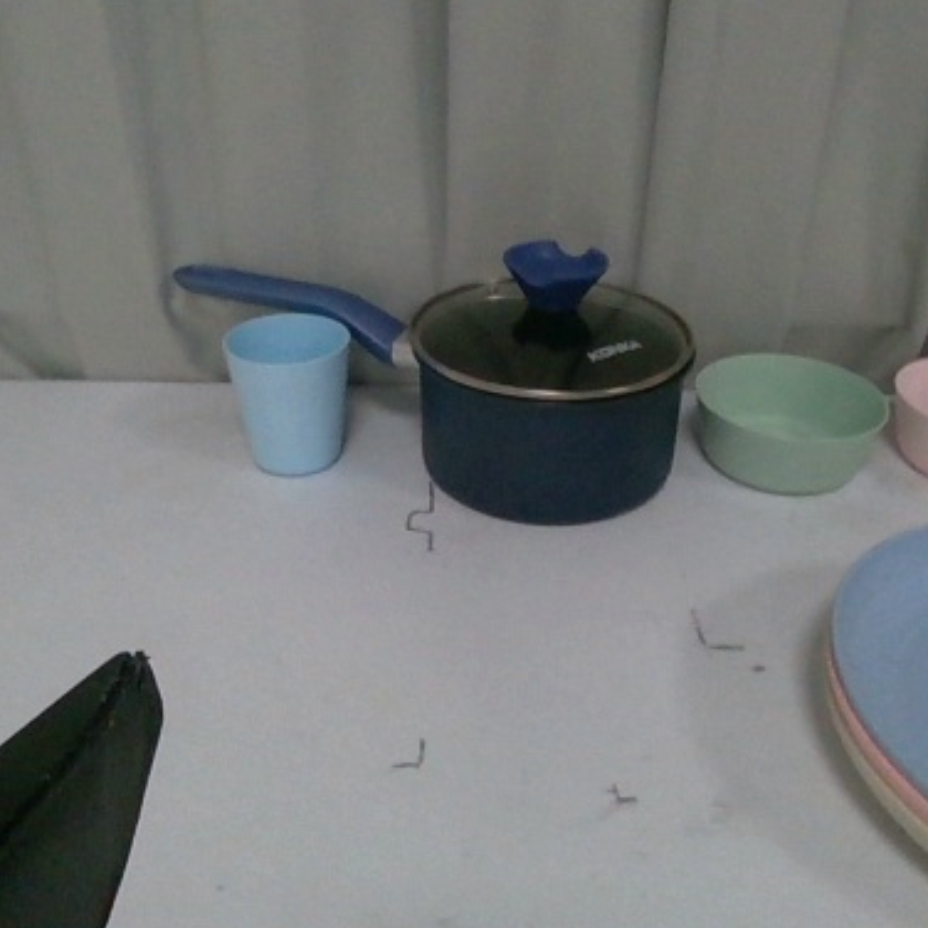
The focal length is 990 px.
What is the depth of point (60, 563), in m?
0.549
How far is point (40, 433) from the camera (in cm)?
67.3
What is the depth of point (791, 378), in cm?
67.2
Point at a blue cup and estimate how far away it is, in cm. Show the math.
Position in the image: (287, 356)
Edge pixels: (286, 314), (286, 475)
Apparent size = 475 - 314 = 161 px
Real size: about 10.3 cm
Distance from the camera = focal length * real size / apparent size = 990 * 10.3 / 161 = 63.3 cm
